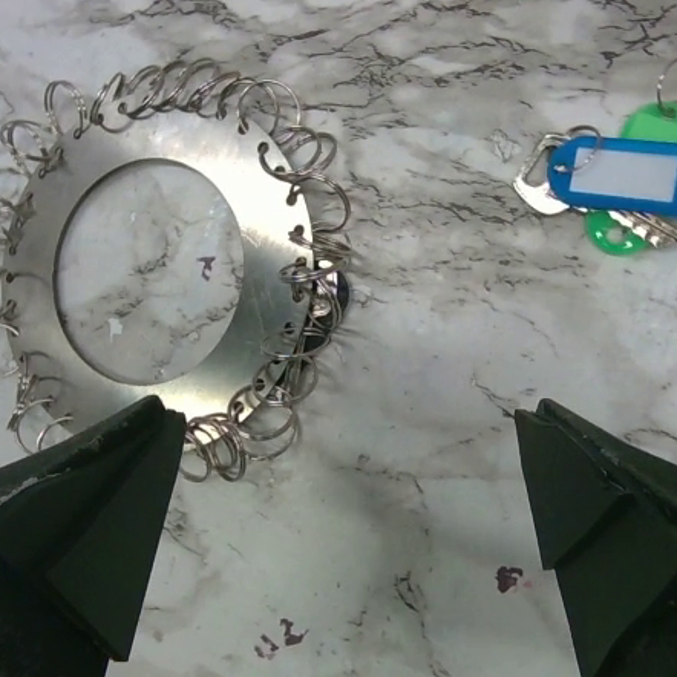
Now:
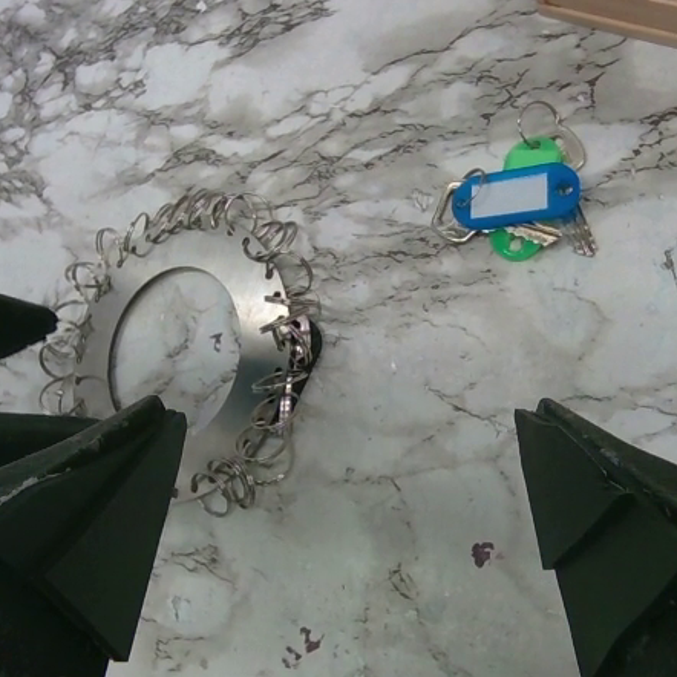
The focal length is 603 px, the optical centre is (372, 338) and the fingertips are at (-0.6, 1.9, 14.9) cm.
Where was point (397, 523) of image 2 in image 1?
[413, 527]
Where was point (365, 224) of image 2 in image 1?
[425, 160]
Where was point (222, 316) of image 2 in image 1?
[217, 236]
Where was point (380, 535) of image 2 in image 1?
[391, 537]
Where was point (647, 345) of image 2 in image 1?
out of view
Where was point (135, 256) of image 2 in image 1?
[102, 129]
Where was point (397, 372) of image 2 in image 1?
[439, 356]
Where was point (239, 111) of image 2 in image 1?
out of view
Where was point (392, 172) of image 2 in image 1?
[471, 99]
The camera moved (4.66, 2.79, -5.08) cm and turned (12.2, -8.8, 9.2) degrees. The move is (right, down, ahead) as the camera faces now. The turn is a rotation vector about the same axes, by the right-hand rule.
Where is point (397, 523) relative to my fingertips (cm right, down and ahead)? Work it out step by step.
In image 1: (413, 527)
Lens distortion: small
Without the rotation = (413, 527) rotated by (-12.2, 8.8, -9.2) degrees = (562, 670)
Shift in x = 562 - 397 = 165 px
Pixels from centre = 562 - 372 = 190 px
Depth = (focal length * move right - pixels from centre * move ahead) / shift = (603 * 4.66 - 190 * (-5.08)) / 165 = (2809.98 - (-965.2)) / 165 = 3775.18 / 165 = 22.9 cm
Right of the camera = (x - centre x) * depth / focal length = (397 - 372) * 22.9 / 603 = 0.9 cm
Down from the camera = (y - centre y) * depth / focal length = (523 - 338) * 22.9 / 603 = 7.0 cm
Offset = (right, down, depth) - fingertips = (0.9, 7.0, 22.9) - (-0.6, 1.9, 14.9) = (1.5, 5.1, 8.0) cm
Between the fingers? no
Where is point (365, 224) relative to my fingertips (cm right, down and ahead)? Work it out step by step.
In image 1: (425, 160)
Lens distortion: small
Without the rotation = (425, 160) rotated by (-12.2, 8.8, -9.2) degrees = (497, 277)
Shift in x = 497 - 365 = 132 px
Pixels from centre = 497 - 372 = 125 px
Depth = (focal length * move right - pixels from centre * move ahead) / shift = (603 * 4.66 - 125 * (-5.08)) / 132 = (2809.98 - (-635)) / 132 = 3444.98 / 132 = 26.1 cm
Right of the camera = (x - centre x) * depth / focal length = (365 - 372) * 26.1 / 603 = -0.3 cm
Down from the camera = (y - centre y) * depth / focal length = (224 - 338) * 26.1 / 603 = -4.9 cm
Offset = (right, down, depth) - fingertips = (-0.3, -4.9, 26.1) - (-0.6, 1.9, 14.9) = (0.3, -6.8, 11.2) cm
Between the fingers? no
